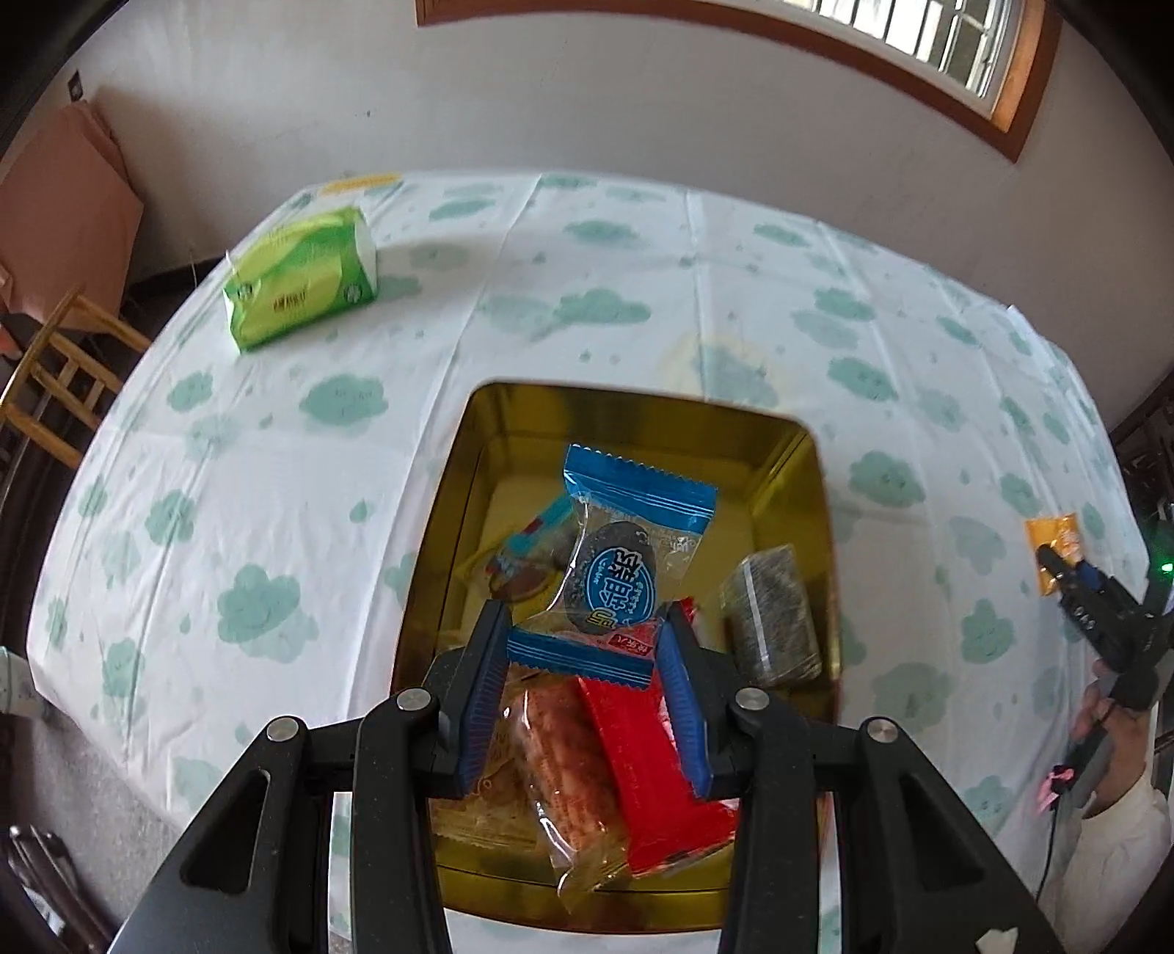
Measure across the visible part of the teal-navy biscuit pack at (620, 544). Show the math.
Physical size ~ 6.0 cm
Edges: (580, 674), (645, 466)
Apparent size = sqrt((645 - 580)**2 + (674 - 466)**2) = 218 px
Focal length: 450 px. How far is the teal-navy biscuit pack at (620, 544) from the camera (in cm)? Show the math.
Depth = focal length * physical size / apparent size = 450 * 6.0 / 218 = 12.4 cm
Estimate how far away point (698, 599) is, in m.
0.219
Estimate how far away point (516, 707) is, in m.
0.161
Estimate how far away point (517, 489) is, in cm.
24.2
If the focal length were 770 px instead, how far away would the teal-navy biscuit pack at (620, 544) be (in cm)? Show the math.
Depth = focal length * physical size / apparent size = 770 * 6.0 / 218 = 21.2 cm
